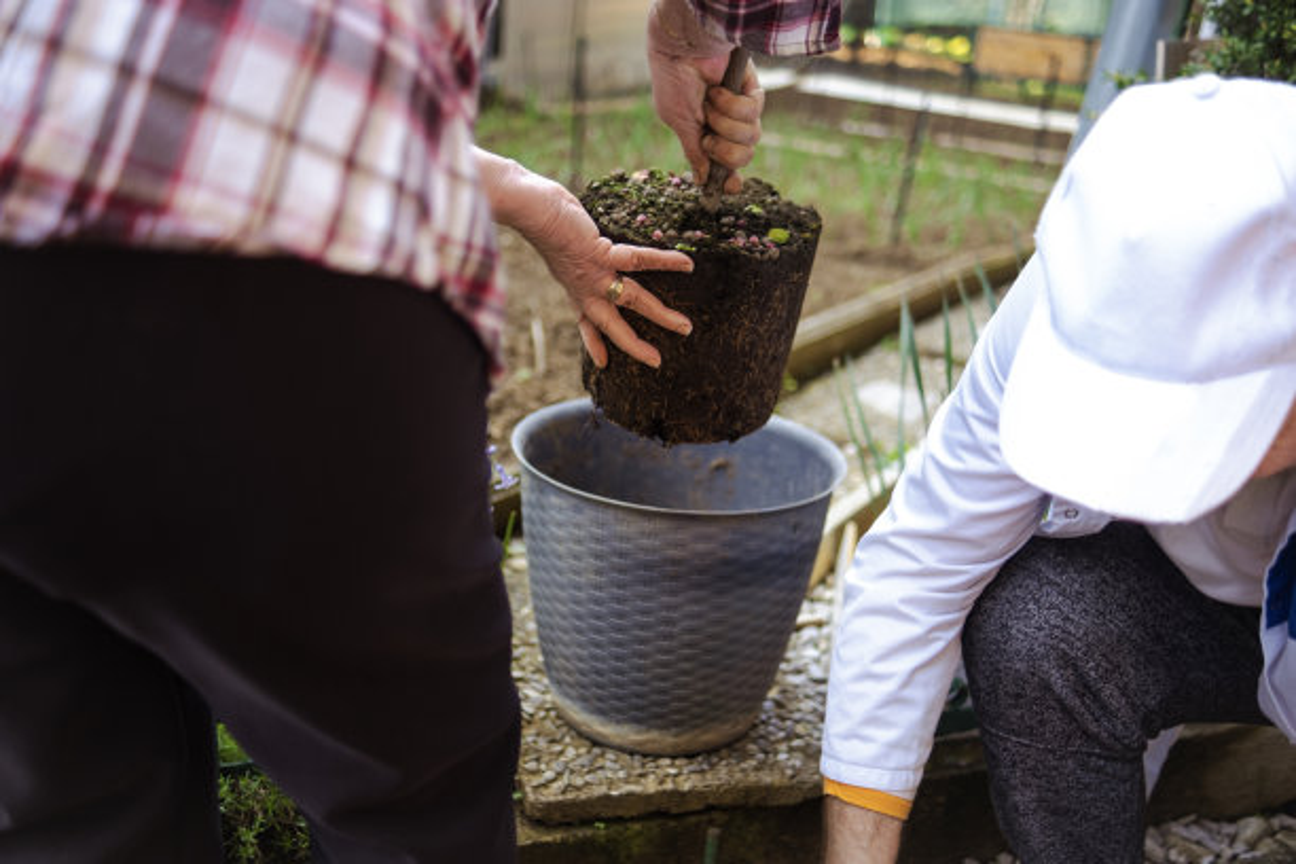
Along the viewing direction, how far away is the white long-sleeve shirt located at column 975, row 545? approximately 4 ft
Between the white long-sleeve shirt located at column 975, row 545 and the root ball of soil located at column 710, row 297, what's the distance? approximately 1 ft
